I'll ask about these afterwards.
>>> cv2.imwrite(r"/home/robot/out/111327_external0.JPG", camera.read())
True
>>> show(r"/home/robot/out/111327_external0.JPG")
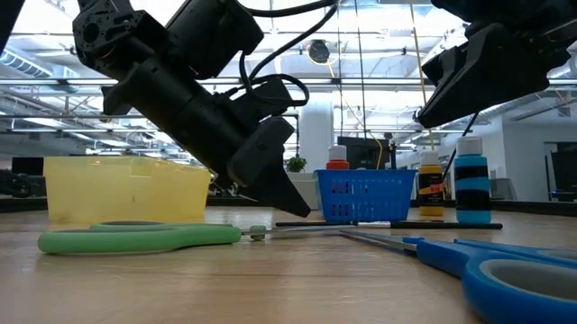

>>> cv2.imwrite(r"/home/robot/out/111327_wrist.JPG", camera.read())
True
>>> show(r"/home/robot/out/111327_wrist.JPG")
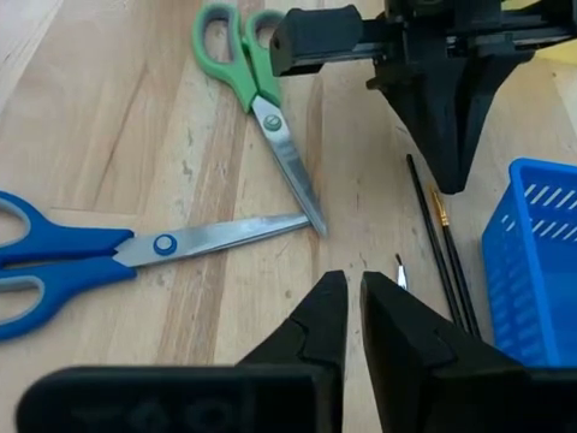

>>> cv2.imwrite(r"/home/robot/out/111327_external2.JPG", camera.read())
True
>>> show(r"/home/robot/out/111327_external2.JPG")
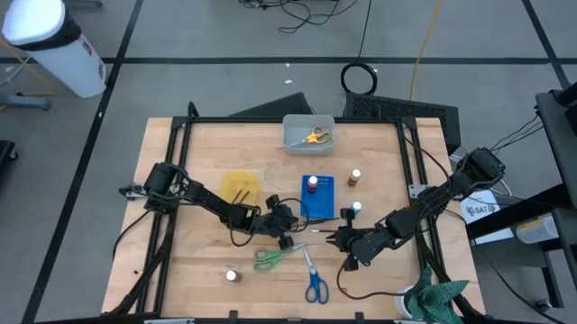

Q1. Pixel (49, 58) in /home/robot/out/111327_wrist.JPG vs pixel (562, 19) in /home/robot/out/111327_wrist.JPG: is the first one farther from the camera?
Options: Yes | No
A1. Yes

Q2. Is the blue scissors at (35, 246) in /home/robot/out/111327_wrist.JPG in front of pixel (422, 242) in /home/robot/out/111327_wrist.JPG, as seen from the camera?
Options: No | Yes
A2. Yes

